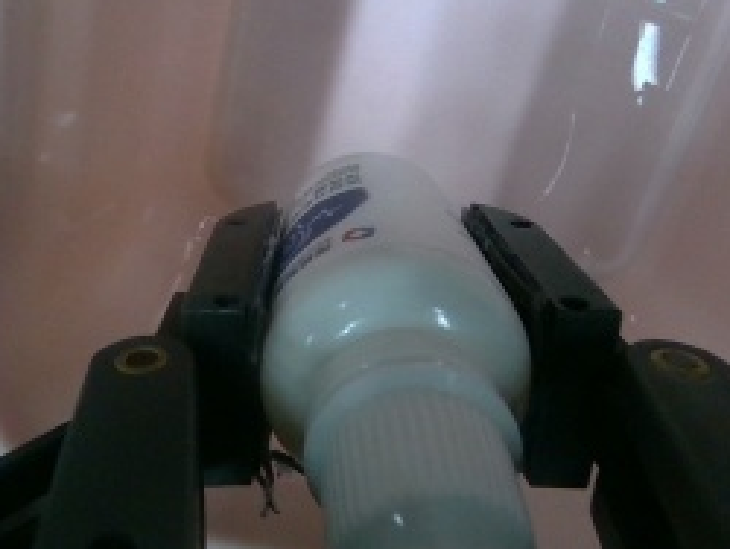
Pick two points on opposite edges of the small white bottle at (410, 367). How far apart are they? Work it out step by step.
Real size ~ 3.2 cm
Edges: (263, 370), (529, 366)
Apparent size = sqrt((529 - 263)**2 + (370 - 366)**2) = 266 px
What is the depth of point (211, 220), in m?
0.205
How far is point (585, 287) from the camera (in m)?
0.081
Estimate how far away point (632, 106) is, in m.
0.185
